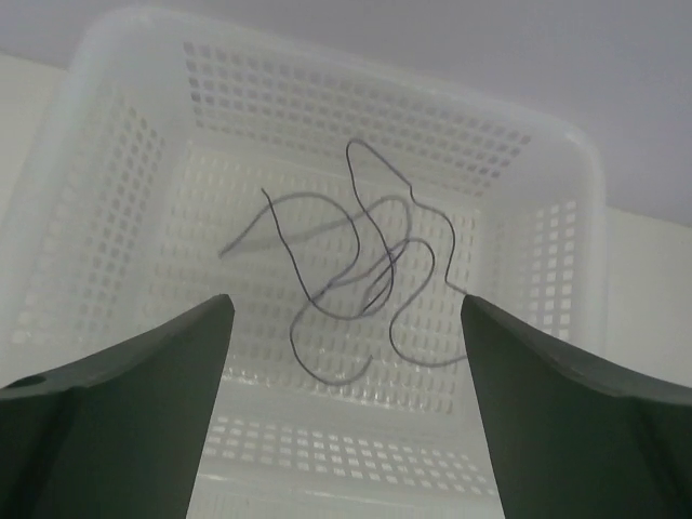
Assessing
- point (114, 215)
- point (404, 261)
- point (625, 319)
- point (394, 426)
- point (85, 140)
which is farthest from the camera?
point (625, 319)

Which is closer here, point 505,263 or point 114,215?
point 114,215

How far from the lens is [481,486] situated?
0.265m

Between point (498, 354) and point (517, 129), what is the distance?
0.246m

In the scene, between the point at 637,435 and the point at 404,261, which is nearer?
the point at 637,435

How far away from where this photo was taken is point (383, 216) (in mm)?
364

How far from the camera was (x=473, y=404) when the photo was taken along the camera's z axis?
1.122 feet

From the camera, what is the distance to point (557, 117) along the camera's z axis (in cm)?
30.8

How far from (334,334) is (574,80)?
0.803 ft

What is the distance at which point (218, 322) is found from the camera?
5.55 inches

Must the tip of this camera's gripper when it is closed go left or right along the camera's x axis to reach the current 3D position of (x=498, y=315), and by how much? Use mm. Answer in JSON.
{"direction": "right", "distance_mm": 46}

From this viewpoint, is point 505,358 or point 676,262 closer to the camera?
point 505,358

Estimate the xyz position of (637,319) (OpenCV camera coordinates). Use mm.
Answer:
(278, 52, 400)

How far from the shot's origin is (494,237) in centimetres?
36.9

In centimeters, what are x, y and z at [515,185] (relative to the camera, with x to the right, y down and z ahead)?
(13.9, -6.6, 34.8)

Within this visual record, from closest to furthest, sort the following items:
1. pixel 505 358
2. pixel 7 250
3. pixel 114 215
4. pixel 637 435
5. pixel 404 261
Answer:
1. pixel 637 435
2. pixel 505 358
3. pixel 7 250
4. pixel 114 215
5. pixel 404 261

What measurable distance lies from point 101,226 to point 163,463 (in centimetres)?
22.0

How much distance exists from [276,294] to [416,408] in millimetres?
144

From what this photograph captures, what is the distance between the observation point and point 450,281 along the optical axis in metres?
0.362

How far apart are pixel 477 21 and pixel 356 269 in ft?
0.635

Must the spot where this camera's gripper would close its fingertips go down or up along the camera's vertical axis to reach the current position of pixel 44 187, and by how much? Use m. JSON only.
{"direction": "up", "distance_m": 0.060}

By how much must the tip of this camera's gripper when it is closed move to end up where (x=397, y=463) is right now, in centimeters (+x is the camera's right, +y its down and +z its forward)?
(3.4, 11.3, 12.7)

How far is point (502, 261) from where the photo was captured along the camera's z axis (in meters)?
0.358

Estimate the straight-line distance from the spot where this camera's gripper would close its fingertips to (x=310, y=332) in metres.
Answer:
0.190

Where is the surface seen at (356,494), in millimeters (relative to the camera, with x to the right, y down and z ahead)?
(5, 128, 234)

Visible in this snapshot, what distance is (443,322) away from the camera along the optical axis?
0.353 meters

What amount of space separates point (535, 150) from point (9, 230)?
345mm
